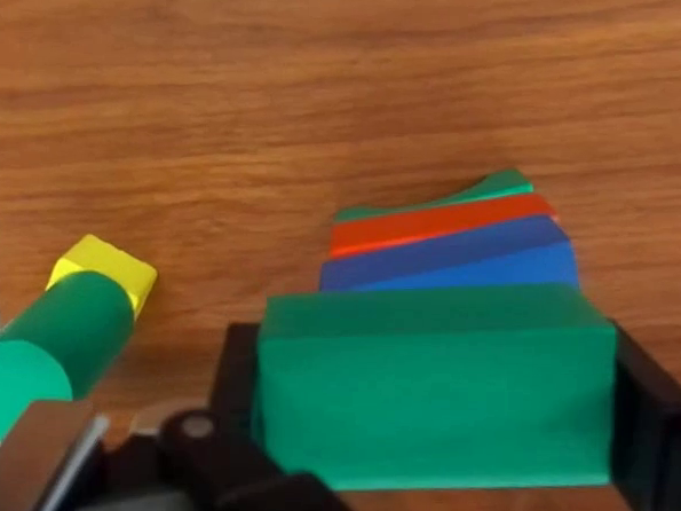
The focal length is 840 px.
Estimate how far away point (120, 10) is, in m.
0.290
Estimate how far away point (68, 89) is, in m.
0.300
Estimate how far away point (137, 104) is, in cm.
29.9
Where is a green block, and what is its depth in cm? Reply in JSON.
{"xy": [435, 388], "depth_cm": 14.7}
